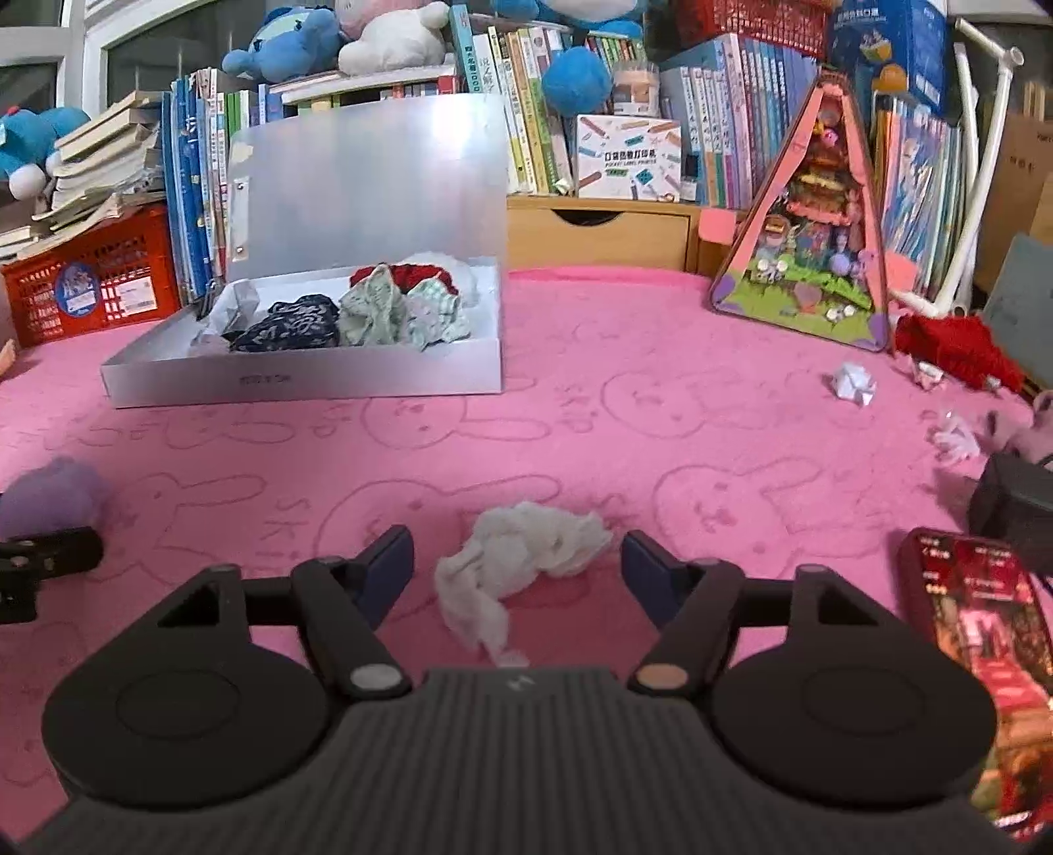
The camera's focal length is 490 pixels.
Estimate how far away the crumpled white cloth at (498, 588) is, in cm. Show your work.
True size ≈ 5.4 cm
Opposite edges: (463, 638), (557, 507)
Size in the image = √((557 − 463)² + (638 − 507)²) = 161 px
Depth = focal length × true size / size in the image = 490 × 5.4 / 161 = 16.4 cm
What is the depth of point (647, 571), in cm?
10.7
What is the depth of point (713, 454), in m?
0.239
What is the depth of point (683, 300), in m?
0.470
